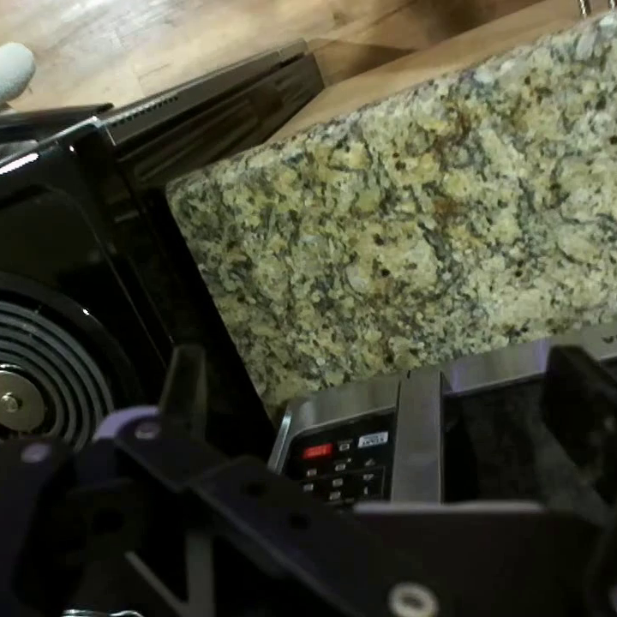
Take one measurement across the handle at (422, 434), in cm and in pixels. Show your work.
True size ≈ 2.6 cm
Opposite edges: (395, 434), (443, 434)
Size in the image = 443 - 395 = 48 px
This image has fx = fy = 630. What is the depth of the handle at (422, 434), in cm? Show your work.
Distance = focal length × true size / size in the image = 630 × 2.6 / 48 = 34.1 cm
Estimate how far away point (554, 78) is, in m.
0.385
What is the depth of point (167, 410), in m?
0.125
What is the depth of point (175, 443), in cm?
11.1
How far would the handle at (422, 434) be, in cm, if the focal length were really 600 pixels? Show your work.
Distance = focal length × true size / size in the image = 600 × 2.6 / 48 = 32.5 cm
